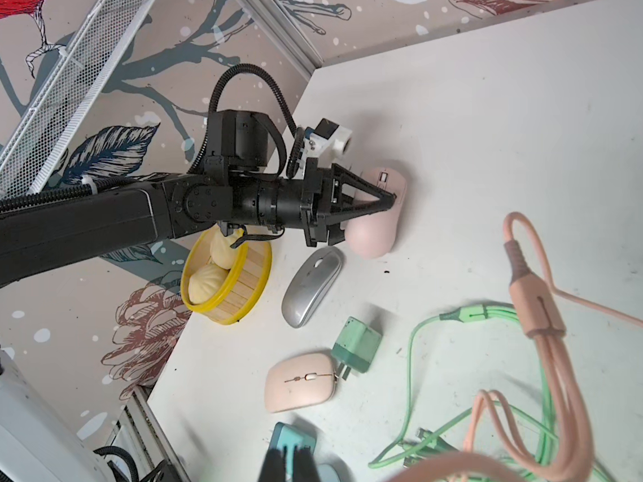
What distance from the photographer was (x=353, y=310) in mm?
473

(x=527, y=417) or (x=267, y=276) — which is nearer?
(x=527, y=417)

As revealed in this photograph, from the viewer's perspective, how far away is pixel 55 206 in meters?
0.308

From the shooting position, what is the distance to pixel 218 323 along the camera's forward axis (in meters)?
0.639

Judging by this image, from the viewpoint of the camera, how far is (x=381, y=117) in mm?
600

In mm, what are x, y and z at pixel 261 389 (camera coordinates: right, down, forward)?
(-83, 190, 512)

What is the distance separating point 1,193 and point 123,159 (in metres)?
0.194

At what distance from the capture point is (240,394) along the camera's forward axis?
532 millimetres

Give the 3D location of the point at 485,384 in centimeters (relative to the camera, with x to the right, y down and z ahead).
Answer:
(14.3, 11.8, 34.8)

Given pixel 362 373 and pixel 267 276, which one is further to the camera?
pixel 267 276

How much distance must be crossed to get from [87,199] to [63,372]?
0.476 meters

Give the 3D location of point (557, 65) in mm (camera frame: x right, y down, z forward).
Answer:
(256, -179, 446)

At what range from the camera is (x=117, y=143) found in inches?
25.06

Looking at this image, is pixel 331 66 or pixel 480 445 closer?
pixel 480 445

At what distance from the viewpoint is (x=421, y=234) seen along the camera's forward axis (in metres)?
0.459

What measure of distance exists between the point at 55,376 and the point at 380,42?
2.660 ft

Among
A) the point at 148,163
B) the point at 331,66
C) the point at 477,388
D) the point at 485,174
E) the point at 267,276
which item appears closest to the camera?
the point at 477,388

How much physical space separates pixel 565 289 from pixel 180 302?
65.2 cm

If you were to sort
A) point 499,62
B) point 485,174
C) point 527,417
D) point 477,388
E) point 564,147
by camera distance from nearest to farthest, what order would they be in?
point 527,417 < point 477,388 < point 564,147 < point 485,174 < point 499,62

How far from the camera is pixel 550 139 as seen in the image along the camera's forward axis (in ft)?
1.356

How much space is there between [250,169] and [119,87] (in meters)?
0.361

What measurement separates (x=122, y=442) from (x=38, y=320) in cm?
25.9

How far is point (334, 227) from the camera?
0.456m
